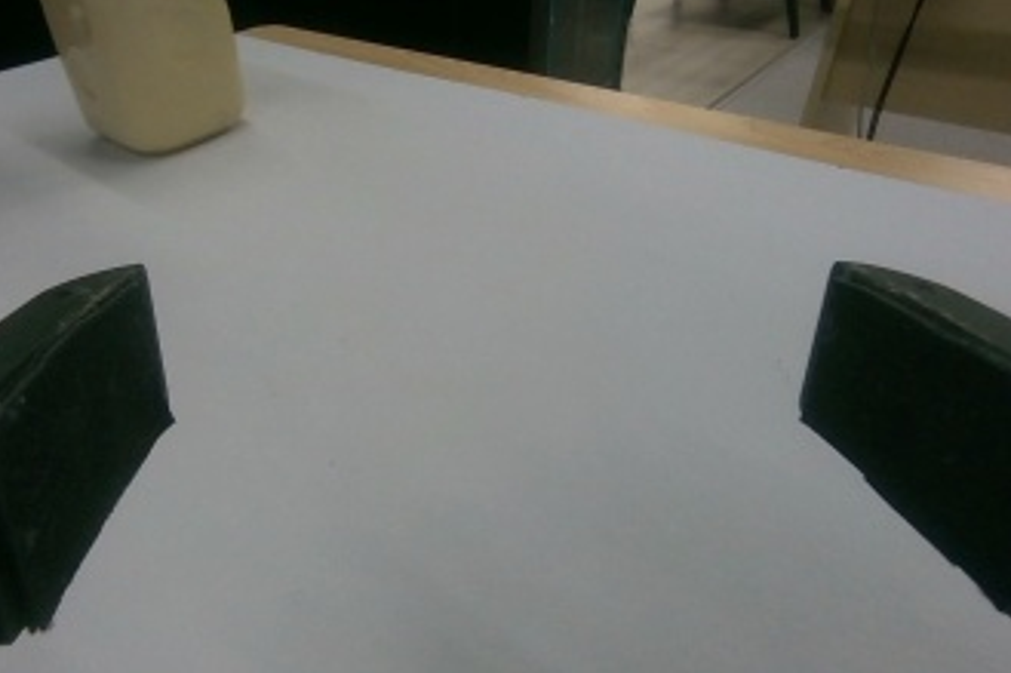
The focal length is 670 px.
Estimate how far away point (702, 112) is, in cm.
48.4
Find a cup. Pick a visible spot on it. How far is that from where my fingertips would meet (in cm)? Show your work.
Where the fingertips would meet: pixel (488, 346), depth ~ 11.2 cm
Cup: pixel (145, 44), depth ~ 36.3 cm
Ahead = object depth - fingertip depth = 36.3 - 11.2 = 25.1 cm
Right of the fingertips ~ -16.7 cm
Down from the fingertips ~ -15.0 cm
Distance = sqrt(ahead**2 + right**2 + down**2) = sqrt(25.1**2 + (-16.7)**2 + (-15.0)**2) = 33.7 cm
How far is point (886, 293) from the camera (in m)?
0.08
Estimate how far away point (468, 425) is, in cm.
21.9
